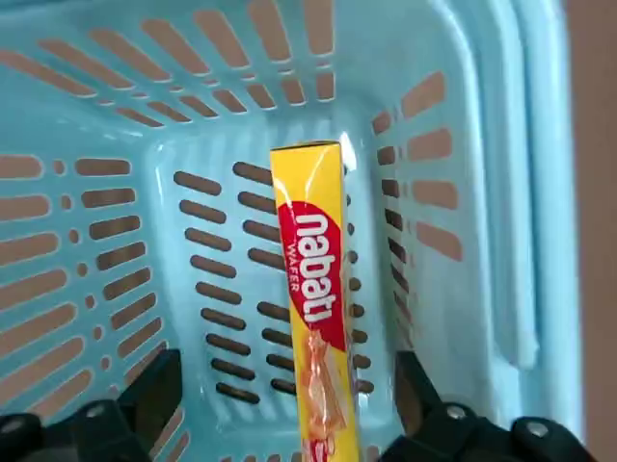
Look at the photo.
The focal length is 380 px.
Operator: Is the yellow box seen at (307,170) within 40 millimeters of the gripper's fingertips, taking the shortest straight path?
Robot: no
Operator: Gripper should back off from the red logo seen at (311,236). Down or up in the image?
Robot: down
